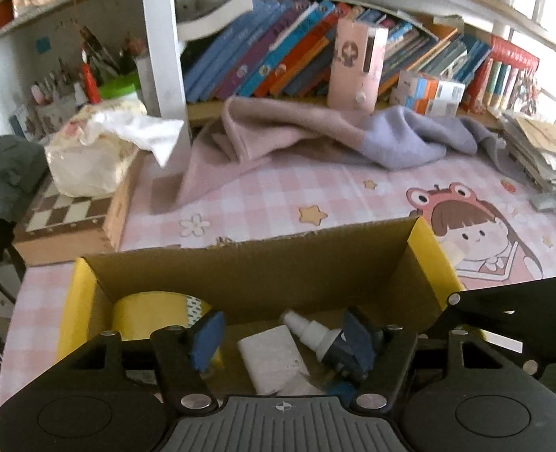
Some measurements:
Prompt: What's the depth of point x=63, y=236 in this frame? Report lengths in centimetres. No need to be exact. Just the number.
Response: 27

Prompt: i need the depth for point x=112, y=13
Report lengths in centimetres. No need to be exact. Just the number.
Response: 46

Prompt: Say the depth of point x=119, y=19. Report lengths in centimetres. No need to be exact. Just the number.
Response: 47

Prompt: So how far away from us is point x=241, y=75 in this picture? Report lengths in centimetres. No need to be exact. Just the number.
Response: 47

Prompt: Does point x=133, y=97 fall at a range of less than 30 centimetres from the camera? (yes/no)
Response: no

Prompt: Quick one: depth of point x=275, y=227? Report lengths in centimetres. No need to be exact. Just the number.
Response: 34

